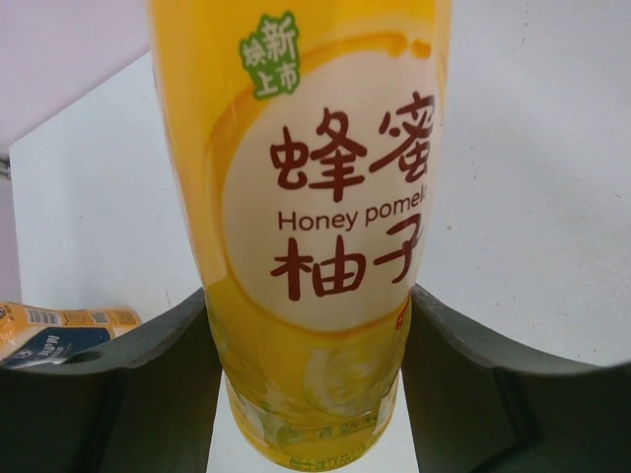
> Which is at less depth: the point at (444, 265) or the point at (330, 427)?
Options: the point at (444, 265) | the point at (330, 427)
the point at (330, 427)
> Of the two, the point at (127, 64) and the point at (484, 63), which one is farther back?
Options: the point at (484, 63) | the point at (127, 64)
the point at (127, 64)
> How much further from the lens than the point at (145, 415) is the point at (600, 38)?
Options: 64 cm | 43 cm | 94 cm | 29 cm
29 cm
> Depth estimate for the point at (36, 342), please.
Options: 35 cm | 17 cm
35 cm
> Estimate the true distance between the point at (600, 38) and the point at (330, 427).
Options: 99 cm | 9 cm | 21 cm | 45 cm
45 cm
